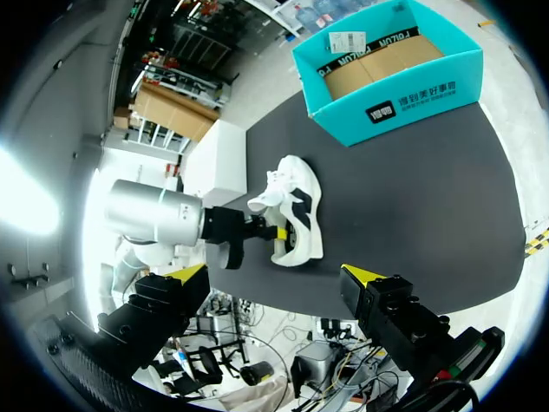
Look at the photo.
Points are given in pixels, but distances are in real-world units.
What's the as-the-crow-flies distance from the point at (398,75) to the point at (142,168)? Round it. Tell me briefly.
5.5 metres
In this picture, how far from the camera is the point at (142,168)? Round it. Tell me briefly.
The camera is 4.1 metres from the point at (142,168).
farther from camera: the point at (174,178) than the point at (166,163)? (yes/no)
No
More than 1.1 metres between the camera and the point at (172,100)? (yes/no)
Yes
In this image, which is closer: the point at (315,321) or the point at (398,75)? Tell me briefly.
The point at (398,75).
